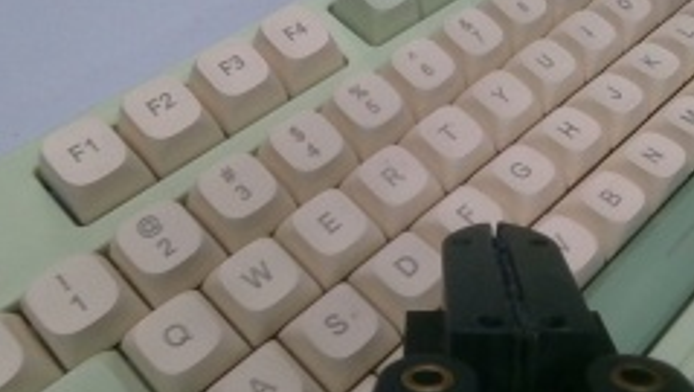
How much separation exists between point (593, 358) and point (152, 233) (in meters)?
0.092

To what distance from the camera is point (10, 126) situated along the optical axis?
198 millimetres

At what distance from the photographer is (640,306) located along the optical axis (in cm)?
12.5

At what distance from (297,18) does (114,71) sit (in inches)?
3.02

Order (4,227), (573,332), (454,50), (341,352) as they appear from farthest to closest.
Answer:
(454,50) → (4,227) → (341,352) → (573,332)

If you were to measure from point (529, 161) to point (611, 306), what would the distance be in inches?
1.55

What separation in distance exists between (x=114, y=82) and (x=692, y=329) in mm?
179

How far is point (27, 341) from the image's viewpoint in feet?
0.401

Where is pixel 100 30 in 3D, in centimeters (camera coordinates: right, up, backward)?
(-8.1, 5.4, -22.4)

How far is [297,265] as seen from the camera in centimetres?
13.2

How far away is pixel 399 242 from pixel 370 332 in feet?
0.072

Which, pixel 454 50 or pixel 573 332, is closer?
pixel 573 332

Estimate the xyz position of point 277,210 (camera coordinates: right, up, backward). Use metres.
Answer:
(-0.014, -0.003, -0.139)

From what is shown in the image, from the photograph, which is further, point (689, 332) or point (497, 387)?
point (689, 332)

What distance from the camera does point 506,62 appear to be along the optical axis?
169mm

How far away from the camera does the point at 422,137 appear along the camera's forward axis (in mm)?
149

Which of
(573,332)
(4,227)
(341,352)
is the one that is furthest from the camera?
(4,227)

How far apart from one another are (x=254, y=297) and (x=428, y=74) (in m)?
0.071

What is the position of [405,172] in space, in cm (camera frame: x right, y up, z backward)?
(1.4, 0.5, -14.4)

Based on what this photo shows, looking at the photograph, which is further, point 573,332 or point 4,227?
point 4,227

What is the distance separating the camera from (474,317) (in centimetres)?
7.6

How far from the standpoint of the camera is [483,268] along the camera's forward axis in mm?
86

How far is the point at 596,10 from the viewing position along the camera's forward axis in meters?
0.179
